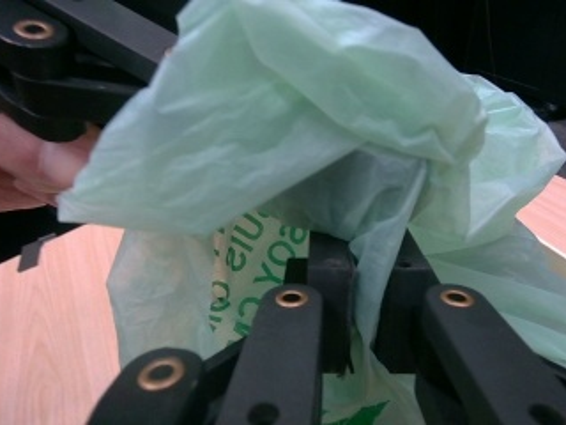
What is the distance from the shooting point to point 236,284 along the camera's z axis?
0.12 meters

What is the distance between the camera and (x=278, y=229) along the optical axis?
10.5 centimetres

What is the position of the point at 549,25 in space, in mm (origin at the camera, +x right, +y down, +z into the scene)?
(937, -659, 1260)

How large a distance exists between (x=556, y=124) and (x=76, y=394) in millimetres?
1766

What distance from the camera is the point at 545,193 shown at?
379 millimetres

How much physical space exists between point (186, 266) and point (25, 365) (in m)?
0.35

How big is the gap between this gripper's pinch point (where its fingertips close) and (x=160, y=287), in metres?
0.06

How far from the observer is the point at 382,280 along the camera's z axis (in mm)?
78

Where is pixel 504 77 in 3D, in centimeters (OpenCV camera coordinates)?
(92.1, -56.2, 150.6)

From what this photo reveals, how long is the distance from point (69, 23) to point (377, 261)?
9.6 centimetres

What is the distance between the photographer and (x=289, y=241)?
0.354ft

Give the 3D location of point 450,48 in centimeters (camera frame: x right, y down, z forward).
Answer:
(69.3, -67.9, 152.7)

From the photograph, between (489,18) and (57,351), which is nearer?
(57,351)

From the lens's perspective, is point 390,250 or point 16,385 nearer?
point 390,250

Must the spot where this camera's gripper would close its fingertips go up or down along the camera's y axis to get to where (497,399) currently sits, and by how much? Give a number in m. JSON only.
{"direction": "down", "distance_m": 0.017}

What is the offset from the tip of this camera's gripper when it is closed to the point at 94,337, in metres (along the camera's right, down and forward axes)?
(-0.194, 0.110, 0.265)

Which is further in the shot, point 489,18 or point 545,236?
point 489,18

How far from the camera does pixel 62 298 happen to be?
42.3 centimetres

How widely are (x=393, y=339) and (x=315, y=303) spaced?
0.073 feet

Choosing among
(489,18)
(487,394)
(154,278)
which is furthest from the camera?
(489,18)

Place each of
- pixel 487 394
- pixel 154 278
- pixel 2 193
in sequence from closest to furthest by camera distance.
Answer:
pixel 487 394 < pixel 154 278 < pixel 2 193

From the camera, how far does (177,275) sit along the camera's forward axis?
0.374ft

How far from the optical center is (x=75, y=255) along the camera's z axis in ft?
1.54

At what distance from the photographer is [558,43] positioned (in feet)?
4.18

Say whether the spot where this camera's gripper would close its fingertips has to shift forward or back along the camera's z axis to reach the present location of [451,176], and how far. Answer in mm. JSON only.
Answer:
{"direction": "back", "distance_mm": 23}
